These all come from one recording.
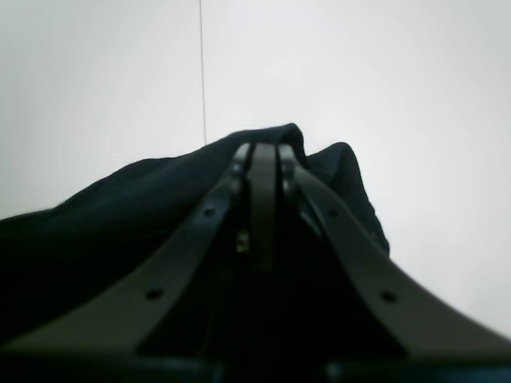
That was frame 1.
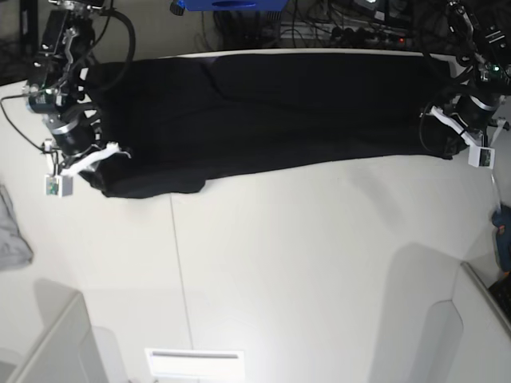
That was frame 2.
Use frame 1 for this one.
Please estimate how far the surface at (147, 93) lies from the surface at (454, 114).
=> 11.5in
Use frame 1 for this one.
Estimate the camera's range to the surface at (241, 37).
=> 11.8in
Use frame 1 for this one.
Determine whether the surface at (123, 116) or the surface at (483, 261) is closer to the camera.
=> the surface at (483, 261)
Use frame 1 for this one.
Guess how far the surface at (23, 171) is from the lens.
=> 11.8in
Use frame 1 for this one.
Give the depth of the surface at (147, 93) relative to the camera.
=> 11.5in
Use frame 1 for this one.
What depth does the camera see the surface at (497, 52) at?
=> 10.3in
